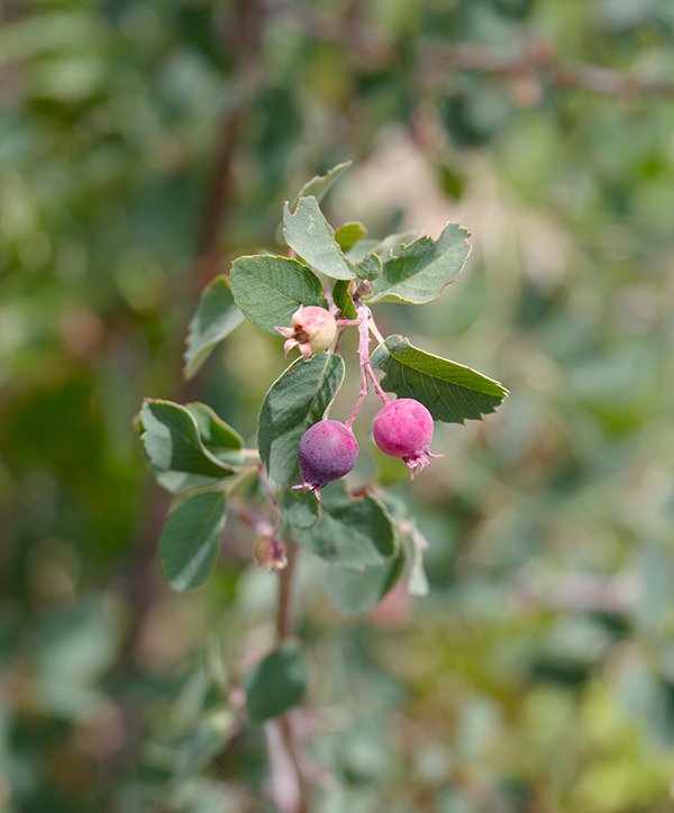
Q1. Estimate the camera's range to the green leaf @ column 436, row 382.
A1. about 231 millimetres

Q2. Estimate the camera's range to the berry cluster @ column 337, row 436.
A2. about 222 millimetres

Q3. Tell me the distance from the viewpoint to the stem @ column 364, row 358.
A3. about 223 millimetres

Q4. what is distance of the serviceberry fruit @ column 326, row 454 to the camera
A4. about 222 millimetres

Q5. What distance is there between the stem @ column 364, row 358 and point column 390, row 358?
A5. about 10 millimetres

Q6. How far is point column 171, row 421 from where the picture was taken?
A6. about 253 millimetres

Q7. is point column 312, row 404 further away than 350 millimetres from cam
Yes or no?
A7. no

